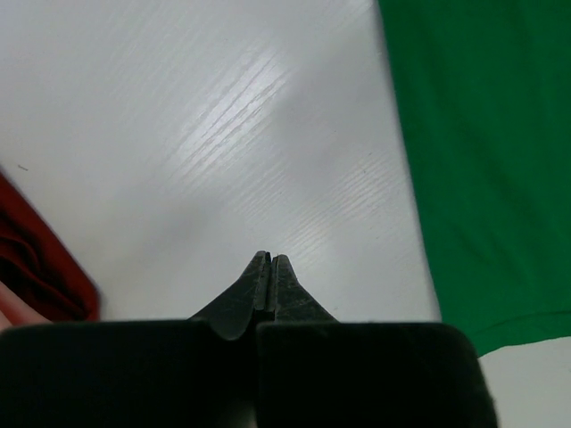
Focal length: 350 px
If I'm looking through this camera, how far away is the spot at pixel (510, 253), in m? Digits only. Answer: 0.229
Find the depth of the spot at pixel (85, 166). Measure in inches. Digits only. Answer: 8.6
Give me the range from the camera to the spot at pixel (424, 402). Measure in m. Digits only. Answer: 0.029
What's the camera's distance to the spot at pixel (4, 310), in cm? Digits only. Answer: 20.6
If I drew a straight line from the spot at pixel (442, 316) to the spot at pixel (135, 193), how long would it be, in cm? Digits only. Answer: 23.0
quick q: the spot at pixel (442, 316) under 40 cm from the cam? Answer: yep
